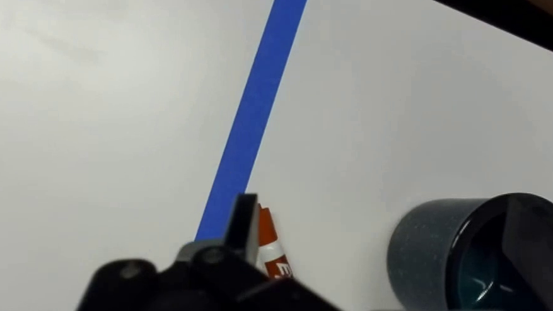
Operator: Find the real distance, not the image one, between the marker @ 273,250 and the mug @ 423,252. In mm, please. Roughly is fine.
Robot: 102
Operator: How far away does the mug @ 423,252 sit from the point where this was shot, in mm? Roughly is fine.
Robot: 299
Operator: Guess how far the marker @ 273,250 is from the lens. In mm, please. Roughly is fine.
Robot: 328
